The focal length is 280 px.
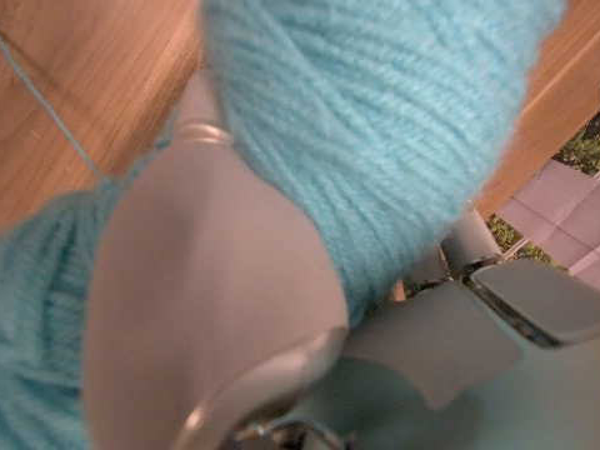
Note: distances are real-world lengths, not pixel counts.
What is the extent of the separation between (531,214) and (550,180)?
7.5cm

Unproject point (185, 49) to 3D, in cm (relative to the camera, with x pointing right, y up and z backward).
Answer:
(-10.9, 15.6, -28.7)

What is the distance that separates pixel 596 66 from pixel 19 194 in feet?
2.74

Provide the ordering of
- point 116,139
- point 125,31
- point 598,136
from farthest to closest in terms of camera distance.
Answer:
1. point 598,136
2. point 116,139
3. point 125,31

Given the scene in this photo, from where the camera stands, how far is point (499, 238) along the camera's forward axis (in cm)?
54.9

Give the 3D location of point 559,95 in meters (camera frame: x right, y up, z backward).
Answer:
(0.454, 0.208, -0.447)

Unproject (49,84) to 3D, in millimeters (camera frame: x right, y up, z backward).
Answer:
(-222, 115, -277)

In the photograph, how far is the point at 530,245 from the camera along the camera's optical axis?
50.0cm

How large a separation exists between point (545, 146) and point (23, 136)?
779 mm

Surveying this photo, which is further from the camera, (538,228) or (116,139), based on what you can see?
(538,228)

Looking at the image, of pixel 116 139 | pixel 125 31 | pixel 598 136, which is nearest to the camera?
pixel 125 31

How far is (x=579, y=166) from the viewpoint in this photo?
492 mm

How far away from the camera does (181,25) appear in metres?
0.28

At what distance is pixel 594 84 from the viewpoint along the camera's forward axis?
0.46m

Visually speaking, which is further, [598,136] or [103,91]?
[598,136]

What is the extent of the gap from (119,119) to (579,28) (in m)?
0.63

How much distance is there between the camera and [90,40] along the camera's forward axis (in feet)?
0.88

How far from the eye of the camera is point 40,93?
0.917ft

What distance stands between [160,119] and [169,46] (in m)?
0.07

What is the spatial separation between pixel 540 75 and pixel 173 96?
0.54 m

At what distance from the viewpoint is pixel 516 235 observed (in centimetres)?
52.6

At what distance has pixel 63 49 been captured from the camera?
26.7 cm

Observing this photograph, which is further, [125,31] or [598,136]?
[598,136]
